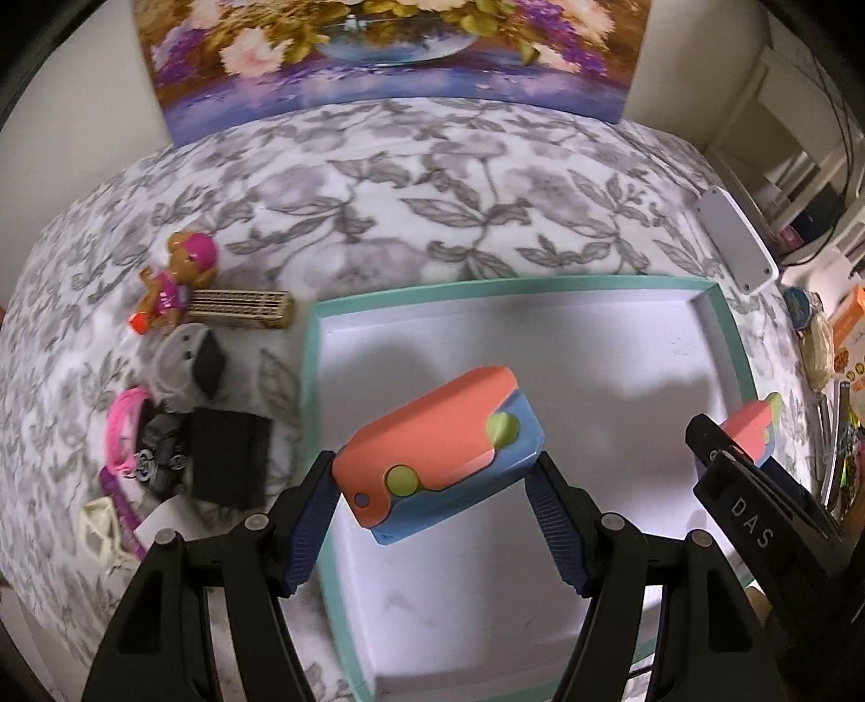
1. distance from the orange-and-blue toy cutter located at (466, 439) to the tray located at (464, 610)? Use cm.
11.3
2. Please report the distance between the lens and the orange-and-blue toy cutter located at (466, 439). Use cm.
9.9
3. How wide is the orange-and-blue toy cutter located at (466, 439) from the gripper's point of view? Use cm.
3.9
